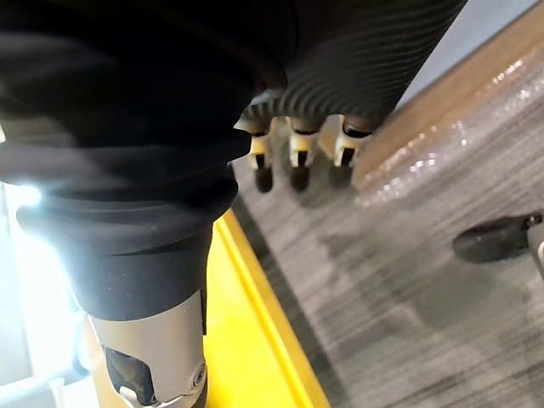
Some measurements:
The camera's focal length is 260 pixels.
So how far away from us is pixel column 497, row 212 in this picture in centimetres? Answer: 43.4
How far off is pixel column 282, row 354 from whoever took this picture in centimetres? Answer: 37.7
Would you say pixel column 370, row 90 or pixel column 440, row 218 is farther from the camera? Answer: pixel column 440, row 218
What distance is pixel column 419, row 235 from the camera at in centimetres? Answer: 48.3
